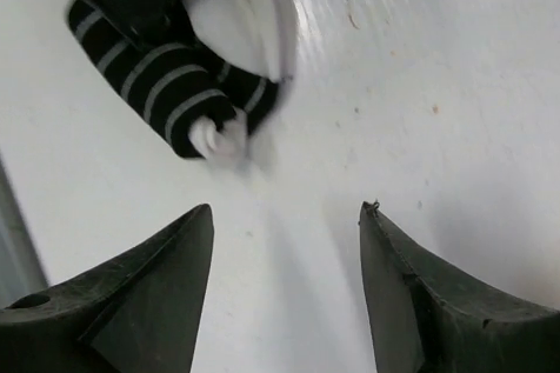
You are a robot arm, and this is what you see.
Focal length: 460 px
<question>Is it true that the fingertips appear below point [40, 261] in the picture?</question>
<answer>No</answer>
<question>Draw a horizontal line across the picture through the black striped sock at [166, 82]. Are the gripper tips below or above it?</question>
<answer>Below</answer>
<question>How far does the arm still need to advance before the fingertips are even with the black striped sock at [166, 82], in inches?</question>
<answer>Approx. 2.6in</answer>
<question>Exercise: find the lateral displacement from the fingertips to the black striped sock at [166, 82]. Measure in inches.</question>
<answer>Left 2.0in</answer>
